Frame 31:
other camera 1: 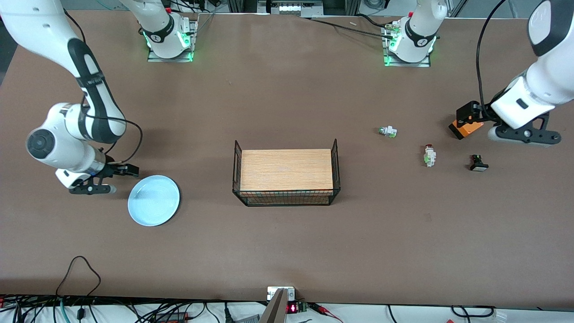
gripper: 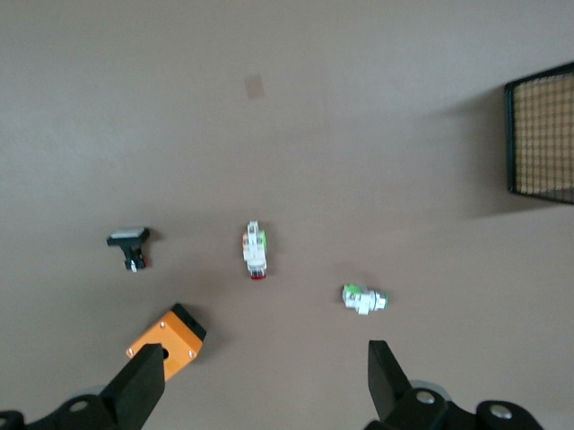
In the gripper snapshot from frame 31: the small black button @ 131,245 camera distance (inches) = 20
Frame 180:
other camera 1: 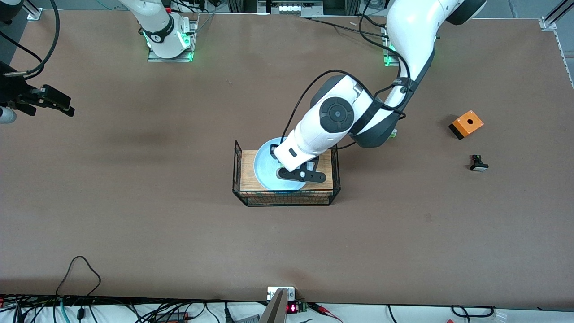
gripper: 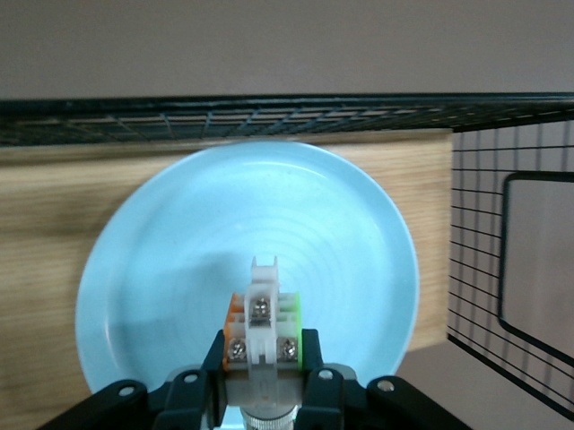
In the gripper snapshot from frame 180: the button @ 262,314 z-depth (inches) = 5
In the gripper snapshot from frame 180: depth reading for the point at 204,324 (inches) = 8
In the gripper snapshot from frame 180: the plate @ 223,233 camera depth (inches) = 8
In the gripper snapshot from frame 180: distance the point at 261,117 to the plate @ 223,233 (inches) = 4
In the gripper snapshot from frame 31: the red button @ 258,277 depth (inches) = 20
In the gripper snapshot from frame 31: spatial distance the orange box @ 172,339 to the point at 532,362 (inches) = 23
